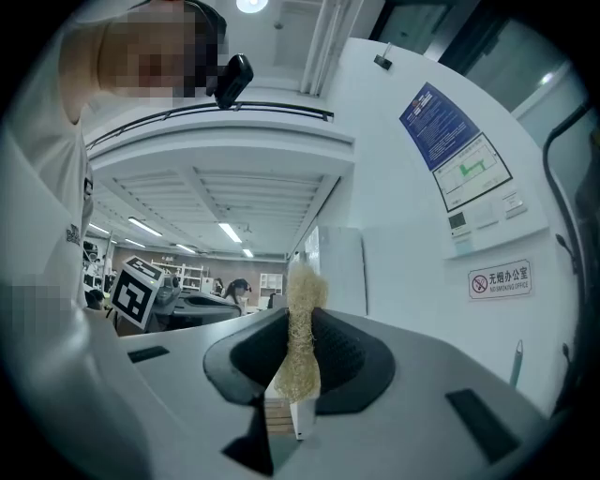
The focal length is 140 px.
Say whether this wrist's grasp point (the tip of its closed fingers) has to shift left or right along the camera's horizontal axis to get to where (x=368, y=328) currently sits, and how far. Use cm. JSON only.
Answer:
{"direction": "right", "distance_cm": 4.4}

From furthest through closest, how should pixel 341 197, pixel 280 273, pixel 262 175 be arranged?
pixel 280 273 → pixel 262 175 → pixel 341 197

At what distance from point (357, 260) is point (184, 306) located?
1.041m

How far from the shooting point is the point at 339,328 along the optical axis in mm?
74

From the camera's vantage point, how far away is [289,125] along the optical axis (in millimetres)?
1145

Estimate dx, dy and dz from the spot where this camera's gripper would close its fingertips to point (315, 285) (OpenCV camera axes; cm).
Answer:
(1.8, -1.6, 0.3)

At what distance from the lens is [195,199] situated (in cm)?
218.2

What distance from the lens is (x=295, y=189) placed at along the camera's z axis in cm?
211.0

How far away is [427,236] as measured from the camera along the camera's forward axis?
0.539 metres

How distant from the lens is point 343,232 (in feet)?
3.493

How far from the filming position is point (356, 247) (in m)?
1.044

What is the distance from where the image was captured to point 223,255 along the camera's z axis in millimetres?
5601

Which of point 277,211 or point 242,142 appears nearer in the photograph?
point 242,142

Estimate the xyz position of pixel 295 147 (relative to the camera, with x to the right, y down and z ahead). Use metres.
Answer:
(-0.048, -0.832, 1.165)

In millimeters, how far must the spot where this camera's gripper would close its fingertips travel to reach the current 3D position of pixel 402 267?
813

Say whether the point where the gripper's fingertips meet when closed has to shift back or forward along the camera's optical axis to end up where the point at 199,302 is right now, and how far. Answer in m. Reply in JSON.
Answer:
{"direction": "forward", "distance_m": 0.091}

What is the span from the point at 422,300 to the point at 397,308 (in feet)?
0.562

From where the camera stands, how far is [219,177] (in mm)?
1764

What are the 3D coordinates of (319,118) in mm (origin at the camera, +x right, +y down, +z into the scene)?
(263, -1750, 1694)

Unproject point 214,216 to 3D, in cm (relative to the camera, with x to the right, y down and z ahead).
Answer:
(-173.6, -45.6, 256.6)

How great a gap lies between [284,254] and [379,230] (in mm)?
5413

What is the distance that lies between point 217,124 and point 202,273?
19.410 feet

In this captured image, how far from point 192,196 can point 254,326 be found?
2872 millimetres

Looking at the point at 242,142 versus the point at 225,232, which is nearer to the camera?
the point at 242,142

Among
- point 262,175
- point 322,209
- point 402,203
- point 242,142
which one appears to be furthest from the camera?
point 322,209

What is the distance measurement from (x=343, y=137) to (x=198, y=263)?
22.001 ft

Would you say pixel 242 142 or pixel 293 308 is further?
pixel 242 142
